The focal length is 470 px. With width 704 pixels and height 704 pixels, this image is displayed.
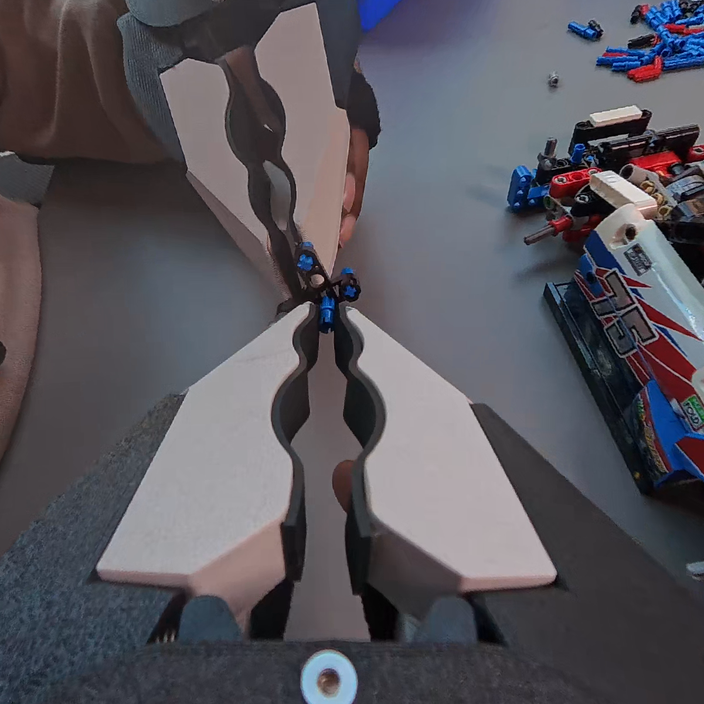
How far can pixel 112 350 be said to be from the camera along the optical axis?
0.239m

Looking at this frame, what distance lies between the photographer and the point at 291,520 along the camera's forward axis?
0.233 ft

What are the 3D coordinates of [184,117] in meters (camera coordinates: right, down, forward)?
(-0.062, -0.085, 0.171)

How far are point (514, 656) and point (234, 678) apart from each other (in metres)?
0.030

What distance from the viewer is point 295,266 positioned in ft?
0.539

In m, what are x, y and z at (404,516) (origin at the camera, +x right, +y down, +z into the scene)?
(0.008, 0.025, 0.072)

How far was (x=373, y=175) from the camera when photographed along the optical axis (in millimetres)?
291

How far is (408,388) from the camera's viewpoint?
99 mm

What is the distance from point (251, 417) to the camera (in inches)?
3.52

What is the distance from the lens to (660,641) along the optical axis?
5.9 cm

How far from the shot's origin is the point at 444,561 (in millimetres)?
66

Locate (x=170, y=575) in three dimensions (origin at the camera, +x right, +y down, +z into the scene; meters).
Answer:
(-0.025, 0.030, 0.062)

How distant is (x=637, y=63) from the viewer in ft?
1.021
